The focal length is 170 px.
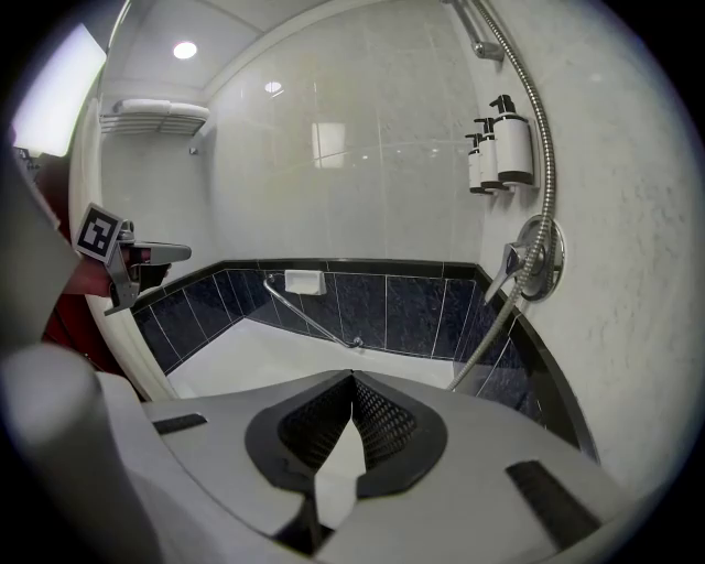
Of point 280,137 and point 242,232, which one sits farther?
point 242,232

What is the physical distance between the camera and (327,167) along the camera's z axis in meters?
0.543

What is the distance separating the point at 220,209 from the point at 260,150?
0.498 metres

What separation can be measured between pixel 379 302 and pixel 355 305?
118mm

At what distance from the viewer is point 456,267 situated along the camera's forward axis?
0.531m

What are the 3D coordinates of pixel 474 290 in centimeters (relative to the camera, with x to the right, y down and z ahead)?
(44.1, 1.7, 53.4)

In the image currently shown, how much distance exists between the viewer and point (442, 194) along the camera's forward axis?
45.7 cm

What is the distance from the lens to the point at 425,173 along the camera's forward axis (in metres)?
0.447

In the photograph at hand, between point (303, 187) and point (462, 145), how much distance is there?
0.593 meters

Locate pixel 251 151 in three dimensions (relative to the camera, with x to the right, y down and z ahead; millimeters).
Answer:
(-504, -660, 606)

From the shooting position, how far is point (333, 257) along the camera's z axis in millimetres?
696

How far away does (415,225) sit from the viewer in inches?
20.83

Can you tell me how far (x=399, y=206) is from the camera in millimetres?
523

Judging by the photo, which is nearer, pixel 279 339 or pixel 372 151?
pixel 372 151

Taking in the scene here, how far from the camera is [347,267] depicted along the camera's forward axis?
27.10 inches

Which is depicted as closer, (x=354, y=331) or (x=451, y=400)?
(x=451, y=400)

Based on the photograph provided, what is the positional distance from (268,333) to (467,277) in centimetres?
118.0
